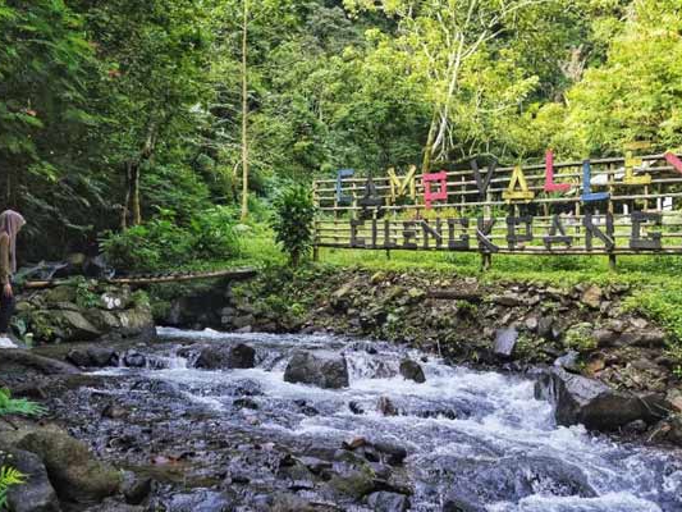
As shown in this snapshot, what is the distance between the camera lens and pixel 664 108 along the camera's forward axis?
1541cm

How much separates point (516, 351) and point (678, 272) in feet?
10.6

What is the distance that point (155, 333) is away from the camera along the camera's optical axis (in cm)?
1278

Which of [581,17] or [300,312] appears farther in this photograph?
[581,17]

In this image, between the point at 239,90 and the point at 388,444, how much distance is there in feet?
57.3

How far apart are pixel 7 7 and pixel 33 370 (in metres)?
4.78

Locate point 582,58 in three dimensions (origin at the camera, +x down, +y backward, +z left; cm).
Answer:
(-975, -3028, -1192)

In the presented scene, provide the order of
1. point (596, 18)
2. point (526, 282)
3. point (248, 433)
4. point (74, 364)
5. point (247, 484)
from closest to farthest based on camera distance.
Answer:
1. point (247, 484)
2. point (248, 433)
3. point (74, 364)
4. point (526, 282)
5. point (596, 18)

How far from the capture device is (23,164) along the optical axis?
8.87 m

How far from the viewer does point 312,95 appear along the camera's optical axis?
2678 centimetres

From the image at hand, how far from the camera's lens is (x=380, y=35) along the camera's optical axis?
22.6 metres

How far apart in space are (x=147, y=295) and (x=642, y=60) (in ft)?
43.7

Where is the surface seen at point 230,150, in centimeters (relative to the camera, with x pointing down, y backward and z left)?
(-381, -2192, 398)

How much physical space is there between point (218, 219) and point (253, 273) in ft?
13.0

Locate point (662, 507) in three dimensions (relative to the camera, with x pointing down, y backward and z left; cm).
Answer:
(231, -564, -294)

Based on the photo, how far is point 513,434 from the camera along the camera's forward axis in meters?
7.30

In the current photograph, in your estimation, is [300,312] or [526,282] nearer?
[526,282]

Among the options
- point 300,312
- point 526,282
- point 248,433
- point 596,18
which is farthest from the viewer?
point 596,18

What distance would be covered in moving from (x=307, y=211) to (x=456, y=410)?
8.39 meters

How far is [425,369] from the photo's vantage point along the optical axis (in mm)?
9897

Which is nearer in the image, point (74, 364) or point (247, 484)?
point (247, 484)

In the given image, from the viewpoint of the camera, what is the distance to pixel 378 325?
12.5 m

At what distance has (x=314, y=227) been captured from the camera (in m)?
15.9
